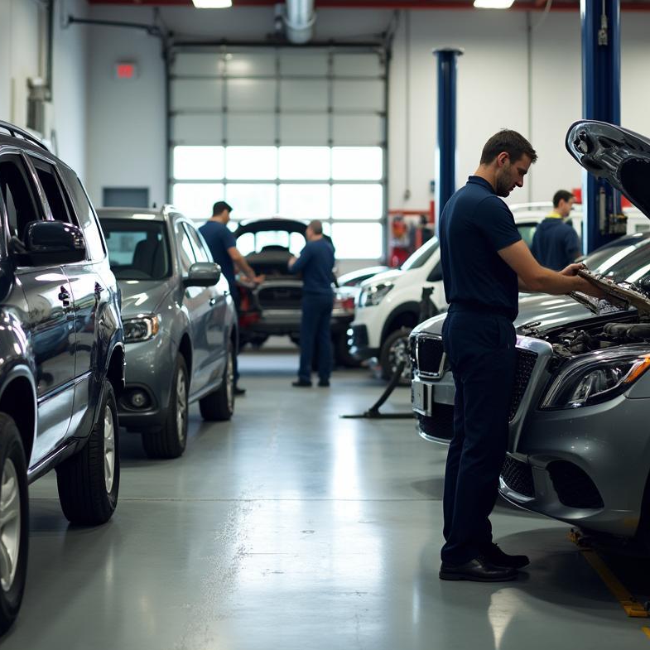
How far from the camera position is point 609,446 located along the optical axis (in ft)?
13.6

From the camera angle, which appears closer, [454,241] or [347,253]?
[454,241]

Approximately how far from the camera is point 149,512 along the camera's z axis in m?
5.82

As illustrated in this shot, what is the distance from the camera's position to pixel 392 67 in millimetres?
23110

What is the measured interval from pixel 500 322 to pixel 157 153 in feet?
63.5

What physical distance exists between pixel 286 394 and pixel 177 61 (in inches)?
511

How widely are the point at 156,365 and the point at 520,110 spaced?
58.4 feet

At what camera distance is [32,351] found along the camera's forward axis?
3818 millimetres

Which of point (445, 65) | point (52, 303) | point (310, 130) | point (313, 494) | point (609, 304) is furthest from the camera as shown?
point (310, 130)

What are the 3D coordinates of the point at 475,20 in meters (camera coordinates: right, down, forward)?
(3.10, -6.26, 23.28)

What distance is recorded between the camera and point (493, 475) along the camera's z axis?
4493mm

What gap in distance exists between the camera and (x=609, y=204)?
9.26 metres

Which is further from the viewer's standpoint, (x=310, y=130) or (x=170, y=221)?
(x=310, y=130)

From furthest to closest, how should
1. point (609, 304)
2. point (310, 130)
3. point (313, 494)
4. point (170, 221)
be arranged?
point (310, 130) > point (170, 221) > point (313, 494) > point (609, 304)

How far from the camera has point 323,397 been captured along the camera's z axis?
11.5m

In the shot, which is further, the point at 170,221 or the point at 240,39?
the point at 240,39

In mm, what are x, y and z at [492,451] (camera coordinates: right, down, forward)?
(652, 494, 4452)

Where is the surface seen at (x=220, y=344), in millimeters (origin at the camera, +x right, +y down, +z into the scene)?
(-826, 157, 8961)

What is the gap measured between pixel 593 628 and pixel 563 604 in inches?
11.7

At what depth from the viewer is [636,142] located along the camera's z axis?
4.50 m

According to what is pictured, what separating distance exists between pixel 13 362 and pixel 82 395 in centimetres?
121

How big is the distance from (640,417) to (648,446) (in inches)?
4.2

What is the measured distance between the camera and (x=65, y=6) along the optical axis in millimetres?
20627
